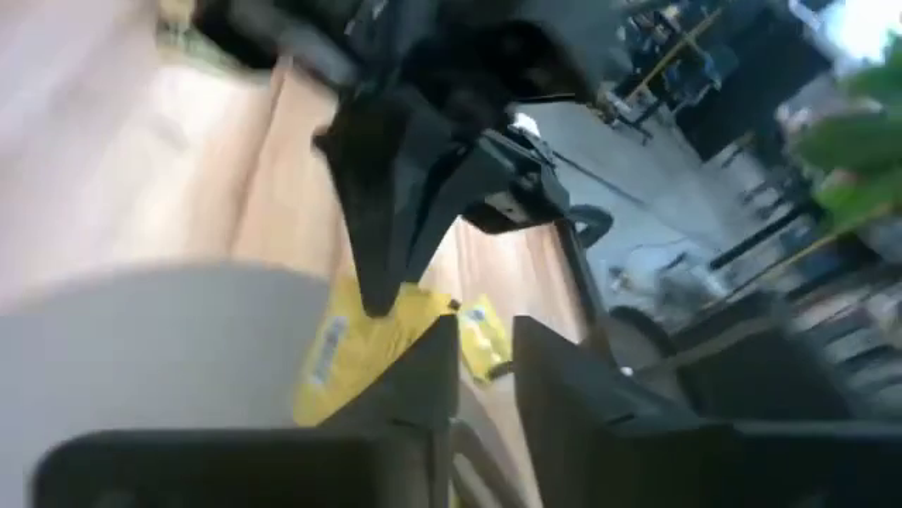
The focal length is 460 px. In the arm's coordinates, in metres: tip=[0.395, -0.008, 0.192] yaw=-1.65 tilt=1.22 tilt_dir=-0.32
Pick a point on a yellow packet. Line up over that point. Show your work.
Yellow packet: at (361, 343)
Spot straight below the gripper: below the image
Gap right in the image ≈ -0.005 m
Gap up in the image ≈ 0.036 m
Image right, in the arm's axes = (cos(yaw), sin(yaw)) = (cos(-1.65), sin(-1.65)) = (-0.079, -0.997)
Image up, in the arm's axes = (-sin(yaw), cos(yaw)) = (0.997, -0.079)
Move = gap right · image right + gap up · image up = -0.005 · (-0.079, -0.997) + 0.036 · (0.997, -0.079) = (0.036, 0.002) m
Target = tip + move = (0.395, -0.008) + (0.036, 0.002) = (0.431, -0.006) m
Length of the move = √(0.036² + 0.002²) = 0.036 m
Lined up already (within 0.02 m)? 0.036 ≥ 0.02, so no
